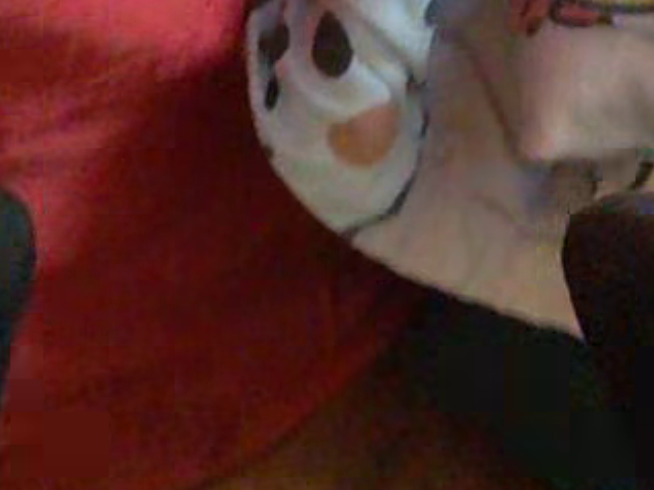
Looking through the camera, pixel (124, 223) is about 30.2cm away.
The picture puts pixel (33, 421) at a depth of 39.1cm.
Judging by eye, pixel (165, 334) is 39.8cm from the camera.
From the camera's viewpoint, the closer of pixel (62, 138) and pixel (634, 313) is pixel (634, 313).
